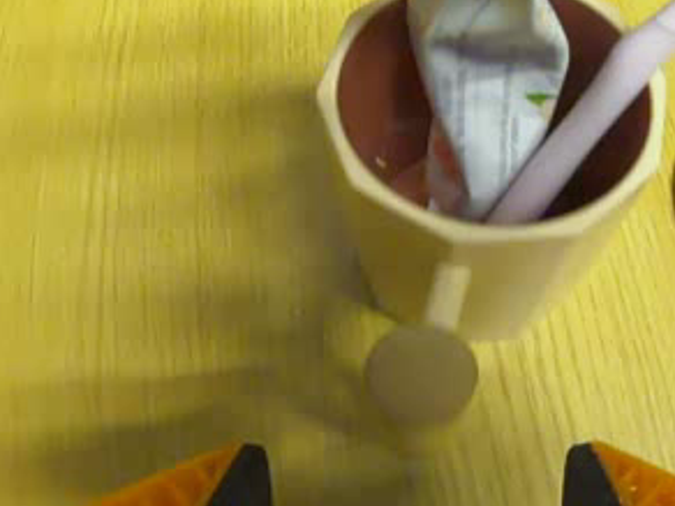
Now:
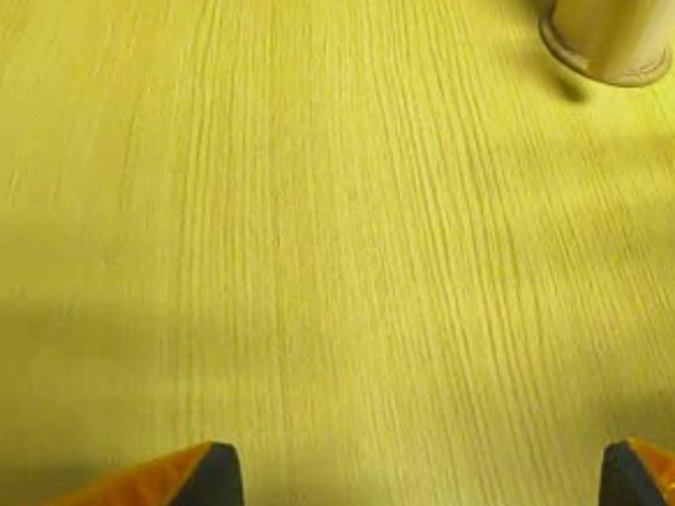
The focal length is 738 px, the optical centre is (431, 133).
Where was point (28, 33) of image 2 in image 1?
out of view
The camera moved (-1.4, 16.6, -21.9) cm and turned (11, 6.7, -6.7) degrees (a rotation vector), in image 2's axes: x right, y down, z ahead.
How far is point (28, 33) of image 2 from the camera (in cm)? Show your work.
In image 1: out of view, so can't triangulate
Depth by eye ≈ 38.3 cm
